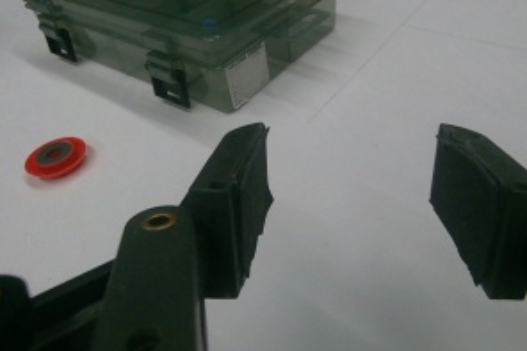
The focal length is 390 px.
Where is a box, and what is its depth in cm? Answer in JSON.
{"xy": [216, 4], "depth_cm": 25.1}
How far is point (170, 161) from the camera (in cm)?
20.3
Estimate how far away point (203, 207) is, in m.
0.07
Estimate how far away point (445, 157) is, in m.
0.09
